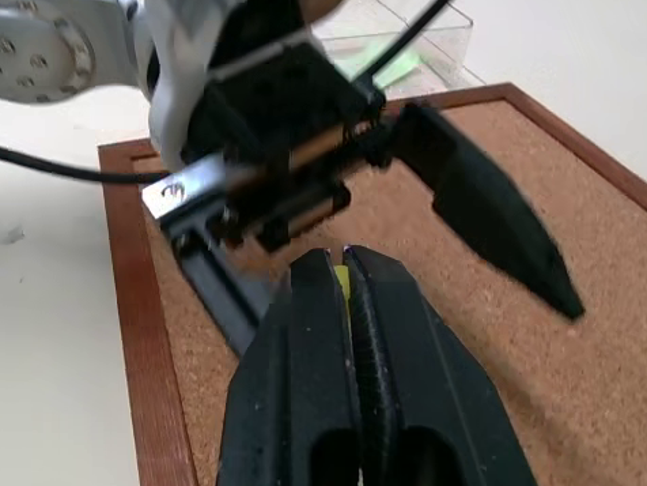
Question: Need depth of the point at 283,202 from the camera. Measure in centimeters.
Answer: 17 centimeters.

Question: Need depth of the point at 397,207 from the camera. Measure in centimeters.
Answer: 28 centimeters.

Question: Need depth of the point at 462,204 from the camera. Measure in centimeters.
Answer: 17 centimeters.

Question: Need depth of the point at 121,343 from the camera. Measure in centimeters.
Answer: 21 centimeters.

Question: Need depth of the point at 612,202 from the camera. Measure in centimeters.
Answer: 30 centimeters.

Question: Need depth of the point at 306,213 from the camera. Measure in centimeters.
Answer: 18 centimeters.

